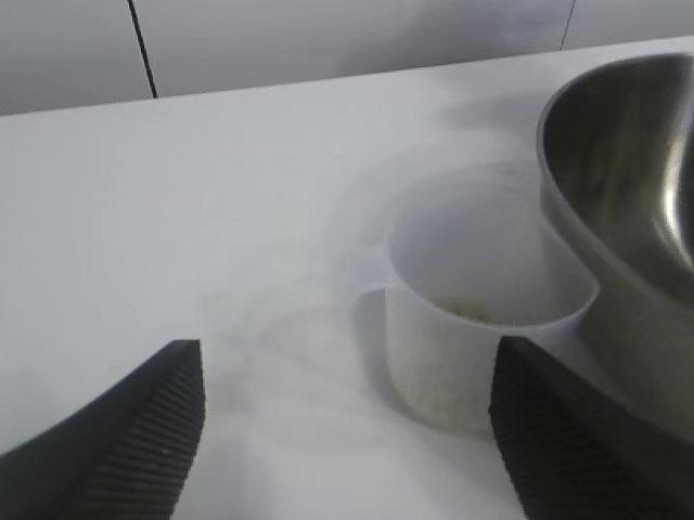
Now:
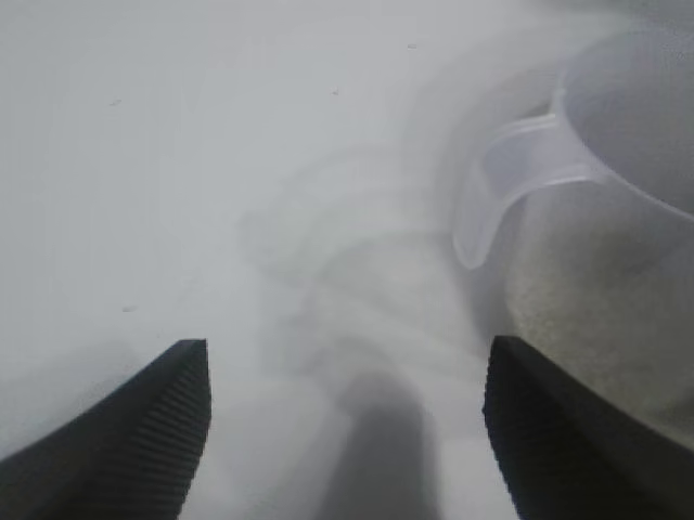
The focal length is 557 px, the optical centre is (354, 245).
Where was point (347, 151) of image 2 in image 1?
[281, 244]
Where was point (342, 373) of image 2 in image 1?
[267, 412]
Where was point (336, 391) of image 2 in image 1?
[262, 426]
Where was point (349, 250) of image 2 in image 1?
[278, 322]
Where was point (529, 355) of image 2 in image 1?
on the gripper
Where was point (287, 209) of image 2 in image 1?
[234, 291]
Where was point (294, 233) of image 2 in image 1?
[237, 309]
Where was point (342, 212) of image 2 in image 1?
[274, 293]
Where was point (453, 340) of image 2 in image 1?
[349, 387]
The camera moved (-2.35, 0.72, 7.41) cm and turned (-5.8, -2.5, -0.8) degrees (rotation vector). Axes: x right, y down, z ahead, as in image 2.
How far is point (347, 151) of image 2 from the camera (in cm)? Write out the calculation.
In image 1: (281, 244)
Lens distortion: small
Without the rotation = (281, 244) rotated by (5.8, 2.5, 0.8) degrees = (306, 187)
Shift in x = 306 − 347 = -41 px
Pixels from centre = 306 − 354 = -48 px
Depth = (focal length × move right − pixels from centre × move ahead) ÷ shift = (557 × (-2.35) − (-48) × 7.41) ÷ (-41) = (-1308.95 − (-355.68)) ÷ (-41) = -953.27 ÷ (-41) = 23.3 cm
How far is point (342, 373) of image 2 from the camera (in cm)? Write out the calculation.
In image 1: (267, 412)
Lens distortion: small
Without the rotation = (267, 412) rotated by (5.8, 2.5, 0.8) degrees = (292, 350)
Shift in x = 292 − 342 = -50 px
Pixels from centre = 292 − 354 = -62 px
Depth = (focal length × move right − pixels from centre × move ahead) ÷ shift = (557 × (-2.35) − (-62) × 7.41) ÷ (-50) = (-1308.95 − (-459.42)) ÷ (-50) = -849.53 ÷ (-50) = 17.0 cm
